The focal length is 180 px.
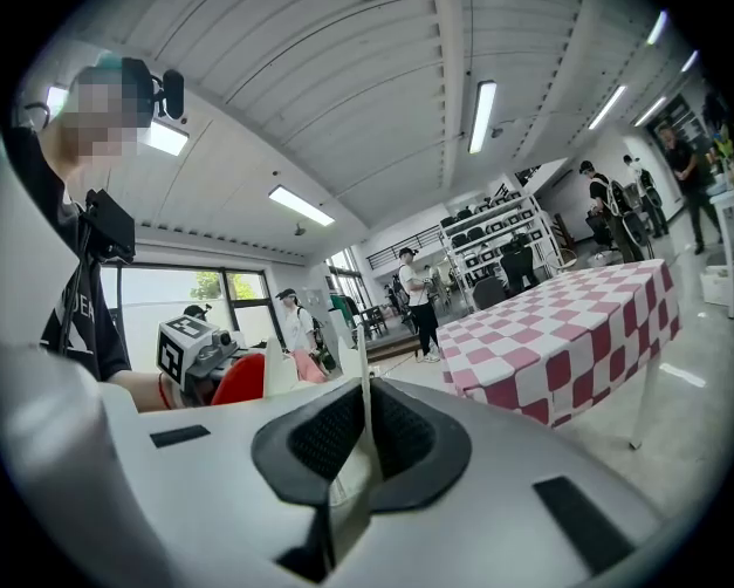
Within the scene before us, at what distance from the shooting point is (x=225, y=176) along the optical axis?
1.433 m

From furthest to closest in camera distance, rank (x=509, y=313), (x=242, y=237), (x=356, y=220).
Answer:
1. (x=356, y=220)
2. (x=242, y=237)
3. (x=509, y=313)

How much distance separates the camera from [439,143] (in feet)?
6.860

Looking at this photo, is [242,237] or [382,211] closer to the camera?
[242,237]

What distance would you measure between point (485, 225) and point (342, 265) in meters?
3.754

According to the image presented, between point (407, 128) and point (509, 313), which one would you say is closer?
point (509, 313)

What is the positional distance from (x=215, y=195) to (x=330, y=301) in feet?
11.207

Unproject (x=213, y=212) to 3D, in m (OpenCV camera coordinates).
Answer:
(-2.072, -1.089, 1.809)

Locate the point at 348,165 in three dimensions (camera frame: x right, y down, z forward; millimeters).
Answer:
(-260, -1778, 2119)

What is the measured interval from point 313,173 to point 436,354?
117.04 inches

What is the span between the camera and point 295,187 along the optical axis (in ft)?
7.033

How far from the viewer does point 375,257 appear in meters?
5.177

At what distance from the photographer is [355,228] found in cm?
402.0

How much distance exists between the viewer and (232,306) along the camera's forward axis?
8.685 feet

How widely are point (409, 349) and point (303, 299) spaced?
7.367 feet

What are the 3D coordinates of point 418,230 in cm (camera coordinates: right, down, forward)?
(153.7, -190.1, 497.6)

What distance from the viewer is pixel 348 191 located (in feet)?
8.431

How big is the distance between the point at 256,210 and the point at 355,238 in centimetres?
229.4

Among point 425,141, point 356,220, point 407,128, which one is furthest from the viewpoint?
point 356,220

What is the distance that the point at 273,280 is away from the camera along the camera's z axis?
3.388 meters

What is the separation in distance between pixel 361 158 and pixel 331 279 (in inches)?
133.47

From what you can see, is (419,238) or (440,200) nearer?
(440,200)

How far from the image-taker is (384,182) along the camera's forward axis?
2739mm
